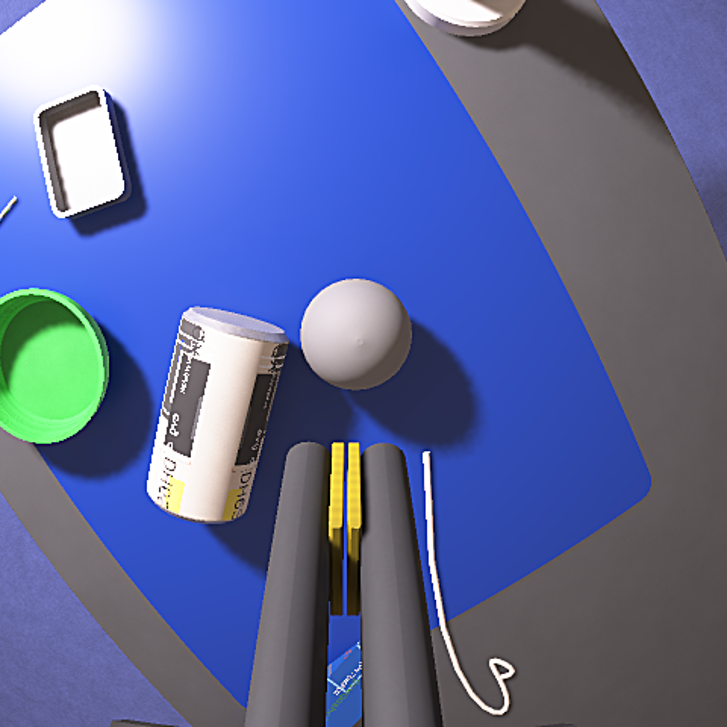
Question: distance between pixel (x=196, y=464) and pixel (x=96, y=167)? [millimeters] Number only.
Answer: 208

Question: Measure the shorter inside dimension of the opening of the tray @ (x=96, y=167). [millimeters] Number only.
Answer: 46

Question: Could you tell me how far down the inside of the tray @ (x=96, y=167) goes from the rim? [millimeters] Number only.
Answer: 14

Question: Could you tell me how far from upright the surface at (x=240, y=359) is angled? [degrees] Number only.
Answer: 72

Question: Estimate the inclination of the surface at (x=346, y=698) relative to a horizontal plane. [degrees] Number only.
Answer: 21

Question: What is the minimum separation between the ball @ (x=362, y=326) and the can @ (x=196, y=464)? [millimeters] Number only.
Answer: 7

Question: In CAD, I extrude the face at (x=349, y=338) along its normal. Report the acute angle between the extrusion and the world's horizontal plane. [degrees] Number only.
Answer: 80

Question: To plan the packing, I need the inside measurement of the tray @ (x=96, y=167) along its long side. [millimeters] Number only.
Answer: 74

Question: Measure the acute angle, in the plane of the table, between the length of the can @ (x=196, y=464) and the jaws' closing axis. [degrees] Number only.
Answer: 75

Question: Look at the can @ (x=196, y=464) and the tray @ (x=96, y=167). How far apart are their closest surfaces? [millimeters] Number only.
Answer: 89

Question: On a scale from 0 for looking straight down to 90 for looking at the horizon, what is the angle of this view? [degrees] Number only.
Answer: 10

